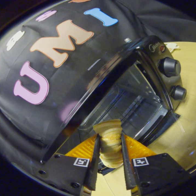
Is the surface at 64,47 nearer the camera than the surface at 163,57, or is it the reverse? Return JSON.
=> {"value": "surface at 163,57"}
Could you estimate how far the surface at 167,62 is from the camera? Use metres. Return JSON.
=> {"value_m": 0.091}
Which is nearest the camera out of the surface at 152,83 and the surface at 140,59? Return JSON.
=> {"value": "surface at 140,59"}
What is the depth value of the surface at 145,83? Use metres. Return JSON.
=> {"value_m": 0.150}
